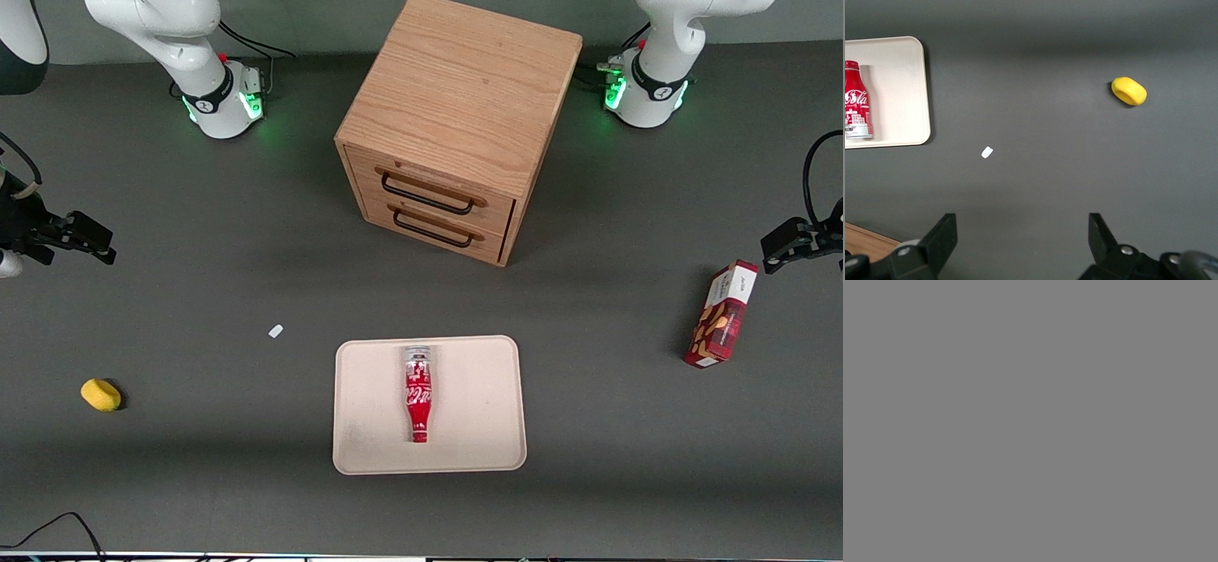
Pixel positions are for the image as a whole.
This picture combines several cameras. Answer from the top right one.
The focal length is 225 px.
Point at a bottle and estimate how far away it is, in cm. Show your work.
Position in the image: (856, 99)
Endpoints: (859, 66), (859, 138)
Size in pixels = 138 - 66 = 72 px
Real size ≈ 17.6 cm
Distance from the camera = focal length * real size / size in pixels = 225 * 17.6 / 72 = 55.0 cm
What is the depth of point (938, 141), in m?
0.574
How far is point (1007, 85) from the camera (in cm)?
56.2
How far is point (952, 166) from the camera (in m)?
0.576
